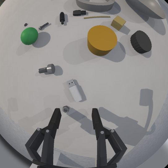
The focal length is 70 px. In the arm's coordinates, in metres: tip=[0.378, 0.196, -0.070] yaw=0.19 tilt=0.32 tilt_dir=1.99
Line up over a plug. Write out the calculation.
Plug: at (74, 91)
Going straight down, the gripper lands at: (77, 108)
Gap right in the image ~ -0.001 m
Gap up in the image ~ 0.040 m
Image right, in the arm's axes = (cos(yaw), sin(yaw)) = (cos(0.19), sin(0.19)) = (0.982, 0.189)
Image up, in the arm's axes = (-sin(yaw), cos(yaw)) = (-0.189, 0.982)
Move = gap right * image right + gap up * image up = -0.001 * (0.982, 0.189) + 0.040 * (-0.189, 0.982) = (-0.009, 0.039) m
Goal = tip + move = (0.378, 0.196) + (-0.009, 0.039) = (0.369, 0.235) m
Length of the move = sqrt((-0.009)**2 + 0.039**2) = 0.040 m
Lined up before moving (within 0.02 m)? 0.040 >= 0.02, so no
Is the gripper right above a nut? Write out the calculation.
Nut: at (65, 110)
Going straight down, the gripper lands at: (77, 108)
Gap right in the image ~ -0.025 m
Gap up in the image ~ -0.004 m
Image right, in the arm's axes = (cos(yaw), sin(yaw)) = (cos(0.19), sin(0.19)) = (0.982, 0.189)
Image up, in the arm's axes = (-sin(yaw), cos(yaw)) = (-0.189, 0.982)
Move = gap right * image right + gap up * image up = -0.025 * (0.982, 0.189) + (-0.004) * (-0.189, 0.982) = (-0.024, -0.009) m
Goal = tip + move = (0.378, 0.196) + (-0.024, -0.009) = (0.354, 0.187) m
Length of the move = sqrt((-0.024)**2 + (-0.009)**2) = 0.026 m
Lined up (within 0.02 m)? 0.026 >= 0.02, so no
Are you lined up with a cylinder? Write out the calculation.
Cylinder: at (101, 40)
Going straight down, the gripper lands at: (77, 108)
Gap right in the image ~ 0.043 m
Gap up in the image ~ 0.121 m
Image right, in the arm's axes = (cos(yaw), sin(yaw)) = (cos(0.19), sin(0.19)) = (0.982, 0.189)
Image up, in the arm's axes = (-sin(yaw), cos(yaw)) = (-0.189, 0.982)
Move = gap right * image right + gap up * image up = 0.043 * (0.982, 0.189) + 0.121 * (-0.189, 0.982) = (0.019, 0.127) m
Goal = tip + move = (0.378, 0.196) + (0.019, 0.127) = (0.397, 0.323) m
Length of the move = sqrt(0.019**2 + 0.127**2) = 0.128 m
Lined up (within 0.02 m)? 0.128 >= 0.02, so no
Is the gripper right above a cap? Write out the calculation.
Cap: at (140, 42)
Going straight down, the gripper lands at: (77, 108)
Gap right in the image ~ 0.132 m
Gap up in the image ~ 0.136 m
Image right, in the arm's axes = (cos(yaw), sin(yaw)) = (cos(0.19), sin(0.19)) = (0.982, 0.189)
Image up, in the arm's axes = (-sin(yaw), cos(yaw)) = (-0.189, 0.982)
Move = gap right * image right + gap up * image up = 0.132 * (0.982, 0.189) + 0.136 * (-0.189, 0.982) = (0.104, 0.159) m
Goal = tip + move = (0.378, 0.196) + (0.104, 0.159) = (0.482, 0.355) m
Length of the move = sqrt(0.104**2 + 0.159**2) = 0.190 m
Lined up (within 0.02 m)? 0.190 >= 0.02, so no
